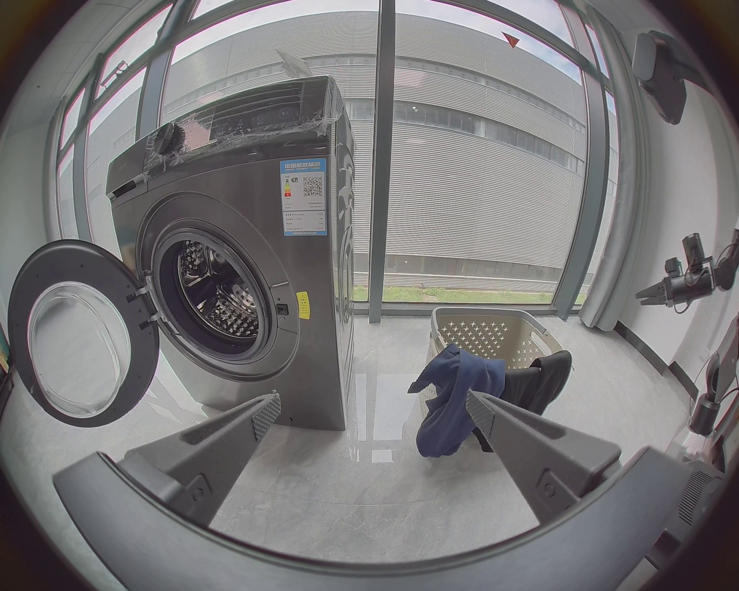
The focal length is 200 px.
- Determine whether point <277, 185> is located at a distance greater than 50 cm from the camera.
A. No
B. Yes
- A. No
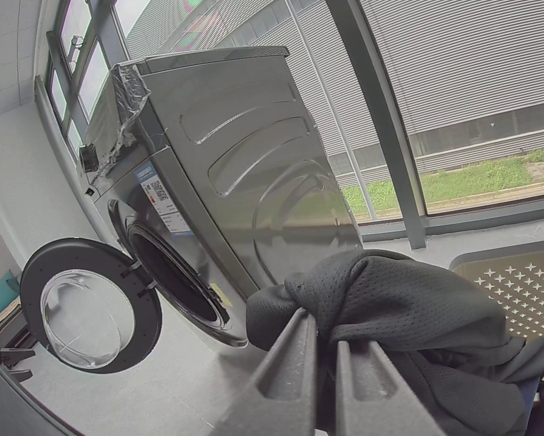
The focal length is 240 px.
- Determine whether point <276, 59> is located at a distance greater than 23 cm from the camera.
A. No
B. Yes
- B. Yes
